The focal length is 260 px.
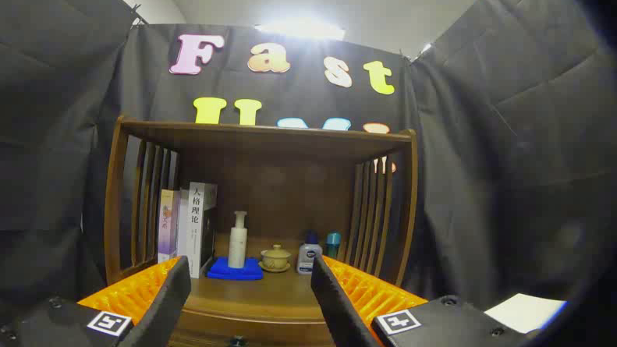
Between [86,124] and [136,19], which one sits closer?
[86,124]

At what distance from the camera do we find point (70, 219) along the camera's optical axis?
0.69m

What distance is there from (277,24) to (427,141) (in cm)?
227.6

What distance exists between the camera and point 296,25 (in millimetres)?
2349

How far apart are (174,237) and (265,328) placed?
32.1 cm

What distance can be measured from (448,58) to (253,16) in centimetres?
213.9

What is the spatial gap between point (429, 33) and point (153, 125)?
309.3 centimetres

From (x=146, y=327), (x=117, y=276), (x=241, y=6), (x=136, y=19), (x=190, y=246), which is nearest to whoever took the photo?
(x=146, y=327)

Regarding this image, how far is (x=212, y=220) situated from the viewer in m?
0.64

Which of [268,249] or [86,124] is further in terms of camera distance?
[86,124]

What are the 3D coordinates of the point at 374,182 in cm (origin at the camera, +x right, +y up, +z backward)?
(16.2, -2.7, -60.7)

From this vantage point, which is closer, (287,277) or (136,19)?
(287,277)

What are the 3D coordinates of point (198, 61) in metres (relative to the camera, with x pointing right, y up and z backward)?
(-0.563, 0.687, -1.149)

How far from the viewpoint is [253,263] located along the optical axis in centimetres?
63.8

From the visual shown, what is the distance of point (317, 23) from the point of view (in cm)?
237.1

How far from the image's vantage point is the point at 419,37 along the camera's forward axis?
239.1 cm

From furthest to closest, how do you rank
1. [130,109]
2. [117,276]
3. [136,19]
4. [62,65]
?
1. [136,19]
2. [130,109]
3. [62,65]
4. [117,276]

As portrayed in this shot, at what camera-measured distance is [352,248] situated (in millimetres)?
712

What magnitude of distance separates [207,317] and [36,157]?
91.4 cm

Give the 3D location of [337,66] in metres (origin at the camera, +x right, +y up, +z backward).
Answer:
(0.184, 0.664, -1.294)

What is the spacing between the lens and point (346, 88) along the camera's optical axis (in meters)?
1.27

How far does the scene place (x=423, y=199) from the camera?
110.1 cm

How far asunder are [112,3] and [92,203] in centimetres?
131.4
